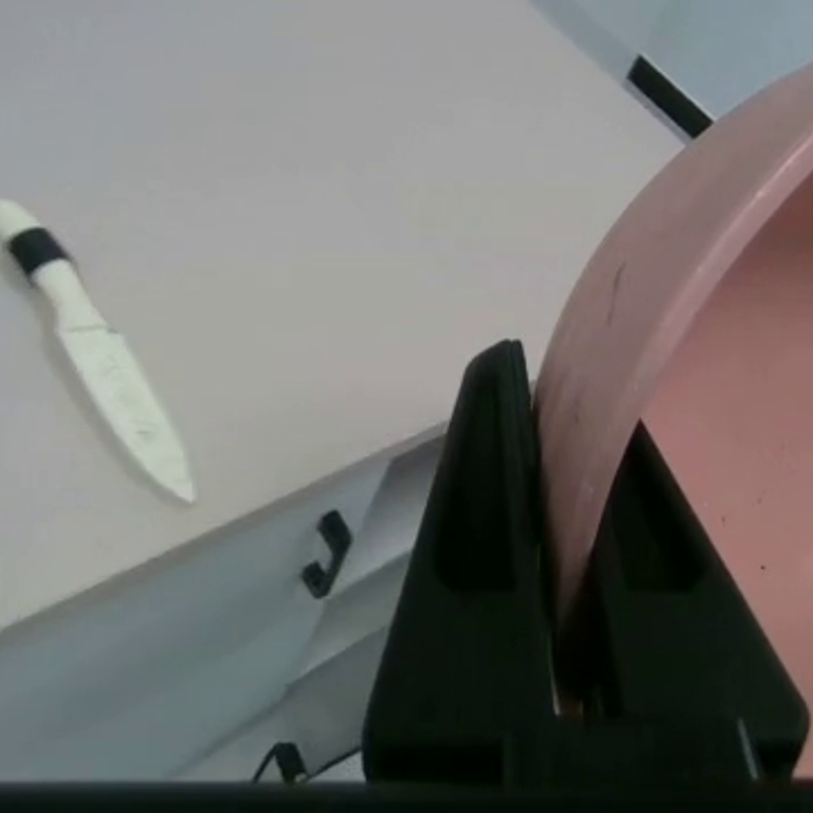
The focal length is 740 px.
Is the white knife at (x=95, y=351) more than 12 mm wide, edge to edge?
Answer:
Yes.
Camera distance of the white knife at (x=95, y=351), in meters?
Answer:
0.369 m.
